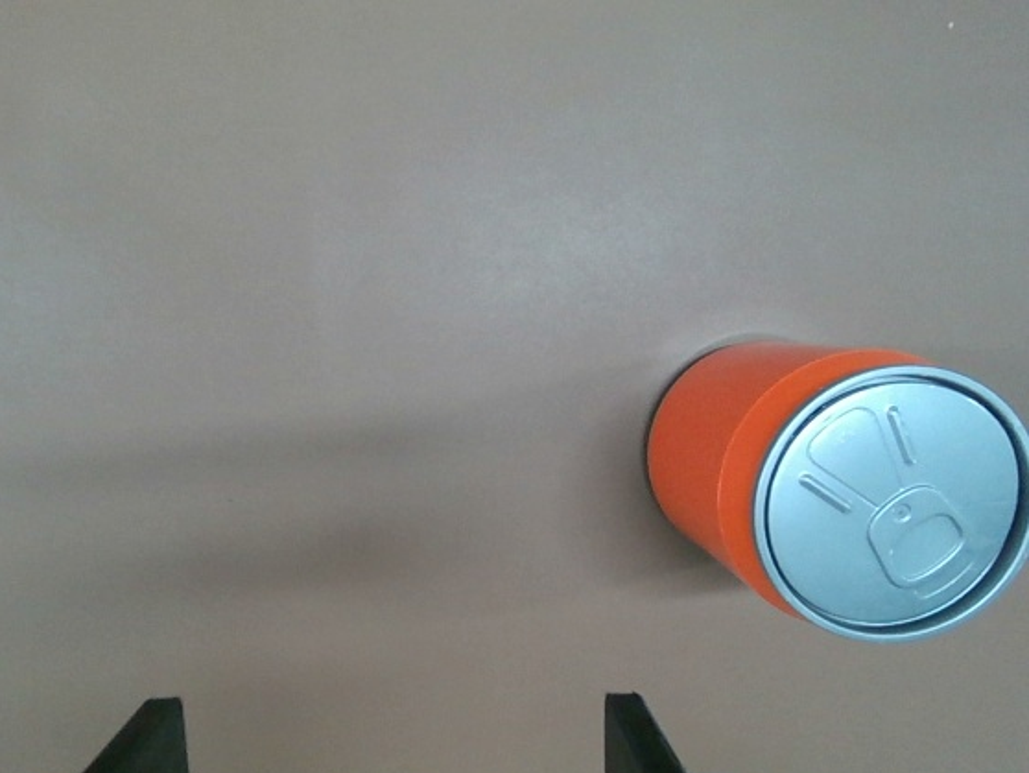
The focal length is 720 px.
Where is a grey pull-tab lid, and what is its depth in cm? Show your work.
Location: (891, 517)
Edges: (891, 368), (891, 639)
Size in pixels = 639 - 368 = 271 px
Physical size ~ 16.4 cm
Depth = focal length * physical size / size in pixels = 720 * 16.4 / 271 = 43.6 cm
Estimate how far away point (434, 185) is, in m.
0.578
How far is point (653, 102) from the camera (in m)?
0.565
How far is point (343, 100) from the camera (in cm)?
56.8
